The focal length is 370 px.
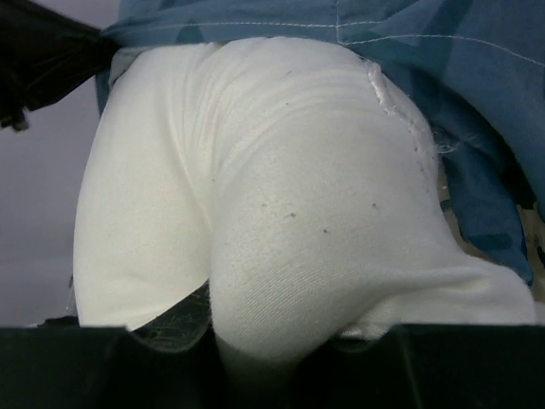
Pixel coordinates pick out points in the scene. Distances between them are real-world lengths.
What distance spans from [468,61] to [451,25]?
0.016 m

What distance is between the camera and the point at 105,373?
0.100 ft

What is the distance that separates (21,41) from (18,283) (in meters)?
0.658

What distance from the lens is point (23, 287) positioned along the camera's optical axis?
29.41 inches

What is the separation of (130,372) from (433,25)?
169mm

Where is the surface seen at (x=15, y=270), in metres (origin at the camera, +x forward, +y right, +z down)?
(0.724, -0.509, 0.132)

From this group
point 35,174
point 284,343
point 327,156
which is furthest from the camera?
point 35,174

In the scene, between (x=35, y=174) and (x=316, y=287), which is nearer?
(x=316, y=287)

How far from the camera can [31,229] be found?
0.713 metres

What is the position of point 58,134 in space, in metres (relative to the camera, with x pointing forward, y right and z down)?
(0.677, -0.393, -0.128)

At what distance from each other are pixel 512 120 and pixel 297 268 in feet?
0.421

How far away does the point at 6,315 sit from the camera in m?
0.748

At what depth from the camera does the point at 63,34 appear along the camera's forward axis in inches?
10.20

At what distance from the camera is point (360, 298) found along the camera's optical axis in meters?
0.081

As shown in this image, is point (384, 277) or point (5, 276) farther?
point (5, 276)

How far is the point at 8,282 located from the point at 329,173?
838mm

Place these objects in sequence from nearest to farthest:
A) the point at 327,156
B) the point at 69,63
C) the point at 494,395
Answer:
the point at 494,395
the point at 327,156
the point at 69,63

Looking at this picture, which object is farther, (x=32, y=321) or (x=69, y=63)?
(x=32, y=321)

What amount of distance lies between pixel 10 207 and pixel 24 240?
7.6 cm

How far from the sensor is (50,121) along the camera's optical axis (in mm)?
660

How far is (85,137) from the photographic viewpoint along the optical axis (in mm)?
712

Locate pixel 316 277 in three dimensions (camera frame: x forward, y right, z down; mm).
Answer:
(80, 9, 16)

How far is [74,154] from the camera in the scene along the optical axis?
27.97 inches
